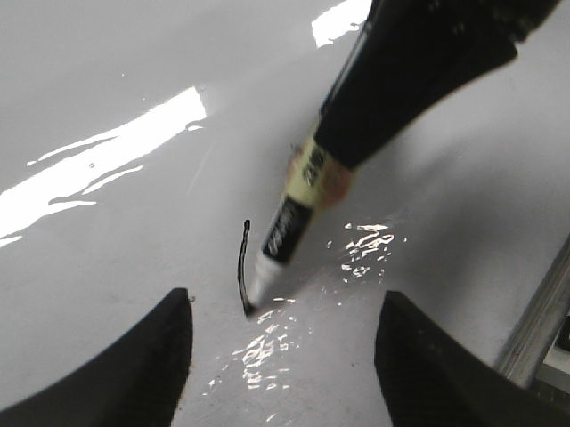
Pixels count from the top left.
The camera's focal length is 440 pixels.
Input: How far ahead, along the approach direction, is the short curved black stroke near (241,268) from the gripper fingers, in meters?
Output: 0.077 meters from the fingertips.
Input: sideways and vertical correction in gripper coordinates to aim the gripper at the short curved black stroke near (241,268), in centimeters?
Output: Go 1.8 centimeters to the left and 2.8 centimeters down.
